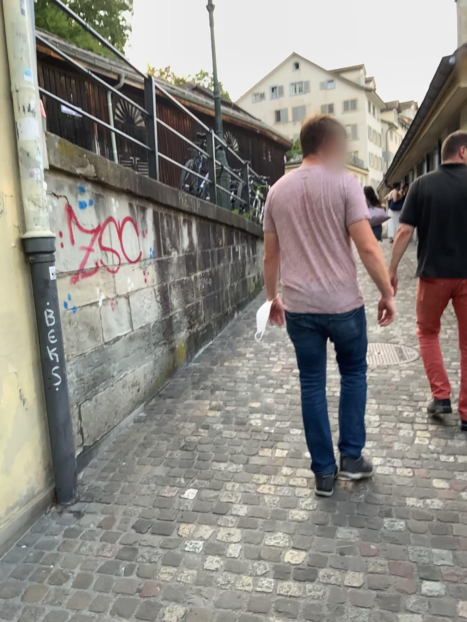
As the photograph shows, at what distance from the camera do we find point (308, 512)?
2502 mm

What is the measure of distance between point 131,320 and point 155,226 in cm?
96

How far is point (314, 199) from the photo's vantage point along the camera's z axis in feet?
7.96

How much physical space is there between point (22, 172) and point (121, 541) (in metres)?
1.78

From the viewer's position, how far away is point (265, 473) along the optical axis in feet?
9.45

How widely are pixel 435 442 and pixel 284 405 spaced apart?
1112 mm

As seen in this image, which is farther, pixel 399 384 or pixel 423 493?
pixel 399 384

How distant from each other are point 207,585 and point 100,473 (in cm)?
112

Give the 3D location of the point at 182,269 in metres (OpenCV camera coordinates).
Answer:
(-0.49, -0.37, 4.89)

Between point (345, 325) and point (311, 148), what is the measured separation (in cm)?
87

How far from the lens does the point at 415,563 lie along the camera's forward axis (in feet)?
7.02

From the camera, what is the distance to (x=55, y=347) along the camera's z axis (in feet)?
8.48

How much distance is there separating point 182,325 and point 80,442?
6.43 feet

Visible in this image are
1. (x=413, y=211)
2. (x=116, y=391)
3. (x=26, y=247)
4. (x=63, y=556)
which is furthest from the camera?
(x=116, y=391)

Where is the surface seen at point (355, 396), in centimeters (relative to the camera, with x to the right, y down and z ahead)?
(60, 43, 261)

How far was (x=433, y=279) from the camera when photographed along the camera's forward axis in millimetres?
3135

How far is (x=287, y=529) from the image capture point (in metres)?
2.39

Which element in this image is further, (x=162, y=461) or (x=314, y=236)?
(x=162, y=461)

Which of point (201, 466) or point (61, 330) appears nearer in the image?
point (61, 330)

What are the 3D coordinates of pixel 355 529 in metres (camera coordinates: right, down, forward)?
(0.55, 1.00, 2.36)

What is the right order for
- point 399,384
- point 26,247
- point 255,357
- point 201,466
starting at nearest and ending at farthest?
1. point 26,247
2. point 201,466
3. point 399,384
4. point 255,357

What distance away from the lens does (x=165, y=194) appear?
14.4ft

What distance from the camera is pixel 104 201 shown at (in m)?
3.42
